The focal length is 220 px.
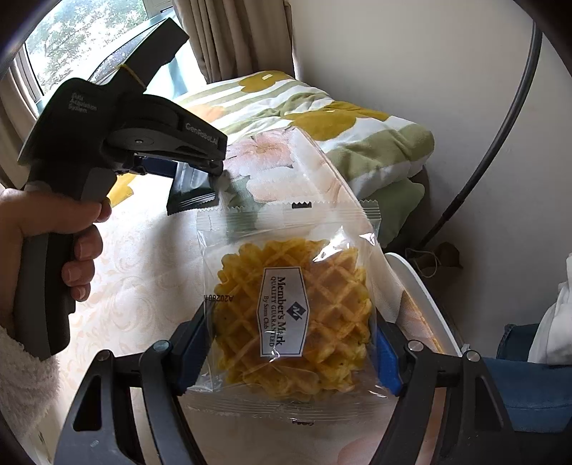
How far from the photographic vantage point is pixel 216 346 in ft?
0.310

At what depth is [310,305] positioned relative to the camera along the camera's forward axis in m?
0.094

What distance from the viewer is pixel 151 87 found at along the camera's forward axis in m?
0.875

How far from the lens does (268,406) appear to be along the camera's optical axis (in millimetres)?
98

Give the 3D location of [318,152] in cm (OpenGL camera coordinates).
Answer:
(2.7, 7.9, -17.6)

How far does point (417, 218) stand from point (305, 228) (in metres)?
0.694

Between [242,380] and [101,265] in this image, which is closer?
[242,380]

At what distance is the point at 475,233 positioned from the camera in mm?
447

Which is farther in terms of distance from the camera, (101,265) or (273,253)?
(101,265)

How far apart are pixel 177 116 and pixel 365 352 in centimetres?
14.8

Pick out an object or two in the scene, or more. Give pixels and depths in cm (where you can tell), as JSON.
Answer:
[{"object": "black cable", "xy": [505, 127]}, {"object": "green packet", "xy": [191, 191], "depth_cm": 17.5}, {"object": "table", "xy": [143, 250], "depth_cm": 16.9}, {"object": "clear waffle snack bag", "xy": [290, 311]}]

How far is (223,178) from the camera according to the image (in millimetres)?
193

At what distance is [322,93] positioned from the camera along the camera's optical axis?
61.3 centimetres

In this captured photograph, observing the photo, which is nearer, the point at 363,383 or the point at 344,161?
the point at 363,383

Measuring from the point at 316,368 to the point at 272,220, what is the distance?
0.330 ft

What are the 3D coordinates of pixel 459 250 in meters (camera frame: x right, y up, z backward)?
(0.531, -0.016, -0.524)

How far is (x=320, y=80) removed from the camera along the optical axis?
32.66 inches

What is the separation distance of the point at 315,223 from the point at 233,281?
6.2 centimetres
